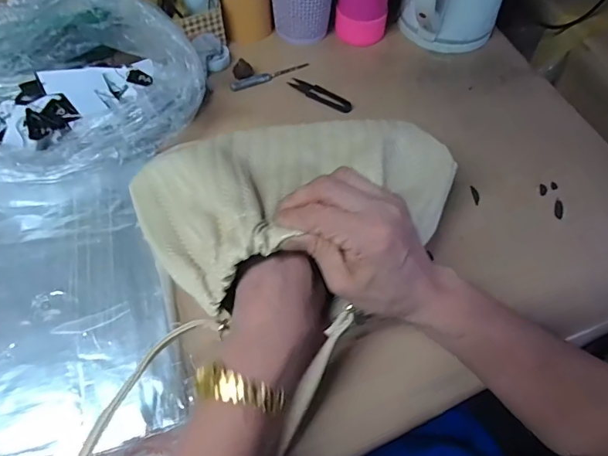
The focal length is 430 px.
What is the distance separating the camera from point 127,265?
45.0 centimetres

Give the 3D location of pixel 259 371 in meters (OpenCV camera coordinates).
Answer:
(-0.029, 0.097, 0.295)

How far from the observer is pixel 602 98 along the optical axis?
710 millimetres

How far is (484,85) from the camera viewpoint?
0.61 metres

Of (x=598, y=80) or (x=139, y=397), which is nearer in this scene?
(x=139, y=397)

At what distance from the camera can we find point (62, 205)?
0.48 meters

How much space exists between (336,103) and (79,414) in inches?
17.79

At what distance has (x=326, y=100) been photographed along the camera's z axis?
591 millimetres

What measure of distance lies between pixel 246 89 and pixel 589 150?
18.30 inches

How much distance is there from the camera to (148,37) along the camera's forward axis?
51.1 centimetres

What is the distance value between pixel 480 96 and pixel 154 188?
45.3cm

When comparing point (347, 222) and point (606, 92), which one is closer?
point (347, 222)

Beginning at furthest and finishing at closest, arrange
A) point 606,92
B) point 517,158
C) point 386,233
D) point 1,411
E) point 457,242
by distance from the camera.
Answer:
point 606,92 > point 517,158 > point 457,242 > point 1,411 > point 386,233

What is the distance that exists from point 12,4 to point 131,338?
0.36 metres

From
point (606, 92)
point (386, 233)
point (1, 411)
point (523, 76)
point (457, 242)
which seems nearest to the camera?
point (386, 233)

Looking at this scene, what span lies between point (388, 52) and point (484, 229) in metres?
0.34

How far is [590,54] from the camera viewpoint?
27.90 inches

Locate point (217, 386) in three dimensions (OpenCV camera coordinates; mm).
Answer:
(-56, 104, 289)

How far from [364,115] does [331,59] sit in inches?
5.00

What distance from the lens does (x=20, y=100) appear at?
52.0cm

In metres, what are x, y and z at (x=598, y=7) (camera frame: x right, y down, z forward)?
(0.525, -0.394, 0.740)

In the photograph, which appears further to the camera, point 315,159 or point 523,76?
point 523,76

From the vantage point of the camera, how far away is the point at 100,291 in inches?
17.03
